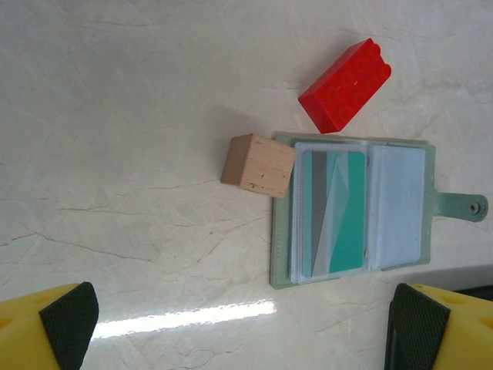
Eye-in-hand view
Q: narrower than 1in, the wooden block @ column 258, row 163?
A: No
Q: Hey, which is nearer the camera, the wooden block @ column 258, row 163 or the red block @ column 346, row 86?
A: The wooden block
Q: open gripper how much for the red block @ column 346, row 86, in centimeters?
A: 3.5cm
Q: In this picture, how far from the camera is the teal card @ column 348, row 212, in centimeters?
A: 21.7cm
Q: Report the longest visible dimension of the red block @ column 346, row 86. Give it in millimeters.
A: 66mm
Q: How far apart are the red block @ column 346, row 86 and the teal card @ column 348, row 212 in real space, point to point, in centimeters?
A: 8.7cm
